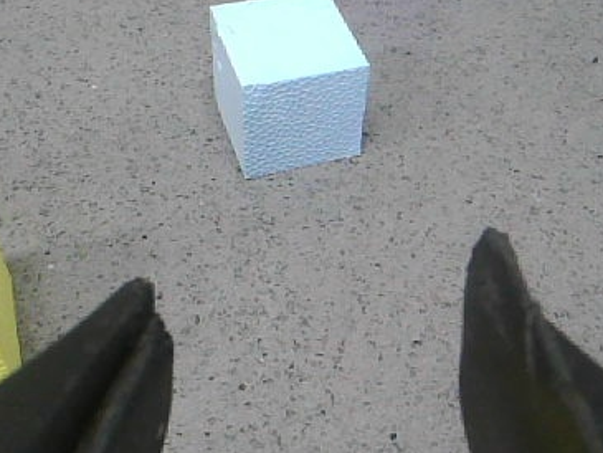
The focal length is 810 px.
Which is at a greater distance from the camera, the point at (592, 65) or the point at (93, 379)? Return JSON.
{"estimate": "point at (592, 65)"}
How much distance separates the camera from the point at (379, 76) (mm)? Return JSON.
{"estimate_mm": 441}
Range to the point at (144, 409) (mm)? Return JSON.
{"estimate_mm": 106}
